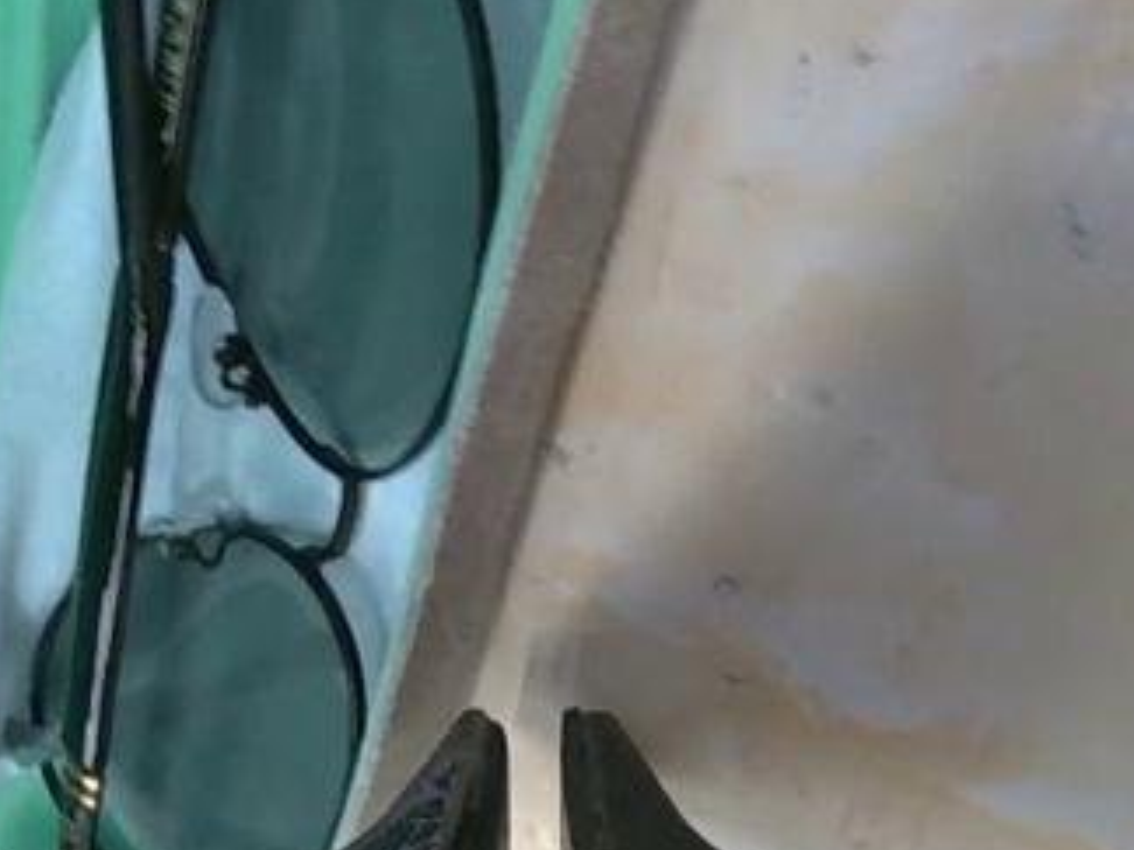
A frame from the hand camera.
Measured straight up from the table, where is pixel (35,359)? About 1.8 centimeters
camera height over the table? About 11.5 centimeters
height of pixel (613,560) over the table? About 0.0 centimeters
